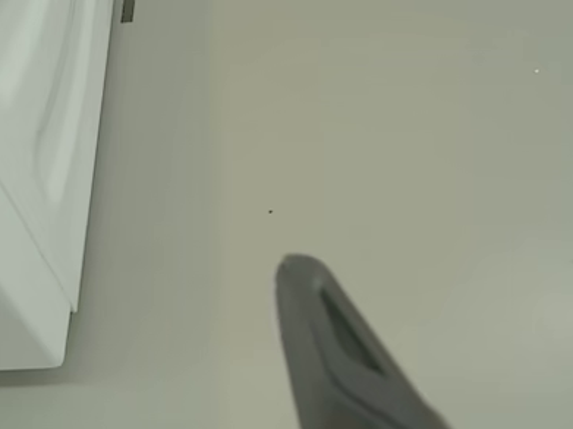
Prompt: Find the depth of the surface at [22, 249]. Use cm. Reply in plain English.
Response: Around 37.2 cm.

Prompt: Could you estimate how far the surface at [97, 396] is from the camera in cm? Reply in plain English.
Response: 44.5 cm, roughly.

Prompt: What is the distance between the camera and the surface at [59, 415] in cm? Reply in plain English.
Response: Roughly 43.9 cm.

Prompt: The surface at [8, 16] is how far from the camera in cm? Reply in plain English.
Response: About 37.4 cm from the camera.

Prompt: distance camera the surface at [220, 280]
Use cm. Reply in plain English.
Response: About 48.8 cm.

Prompt: The surface at [488, 13] or the surface at [368, 170], which one's closer? Reply in plain English.
Response: That would be the surface at [368, 170].

Prompt: Let me check the distance from the surface at [488, 13] to the surface at [368, 170]. Use cm. Reply in plain English.
Response: Best guess: 18.6 cm.

Prompt: Checking: how far is the surface at [22, 249] from the surface at [59, 415] in cm? Reply in plain English.
Response: They're about 12.6 cm apart.

